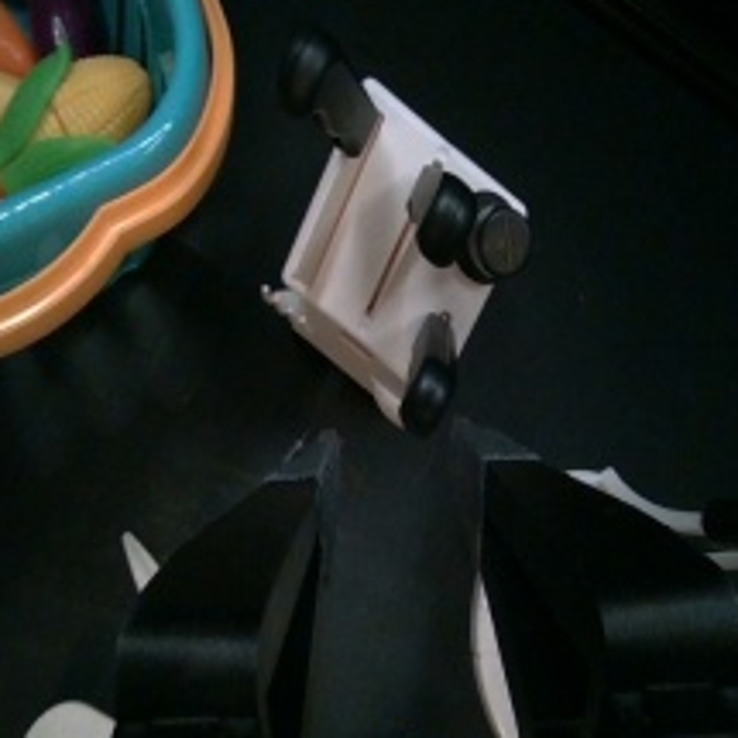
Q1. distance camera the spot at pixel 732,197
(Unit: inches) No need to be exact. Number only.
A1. 15

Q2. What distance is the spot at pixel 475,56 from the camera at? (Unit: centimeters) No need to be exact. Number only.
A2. 36

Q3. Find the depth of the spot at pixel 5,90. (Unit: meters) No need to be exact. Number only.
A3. 0.25

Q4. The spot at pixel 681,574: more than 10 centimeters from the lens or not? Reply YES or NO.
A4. NO

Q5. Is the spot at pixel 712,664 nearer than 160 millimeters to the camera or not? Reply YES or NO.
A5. YES

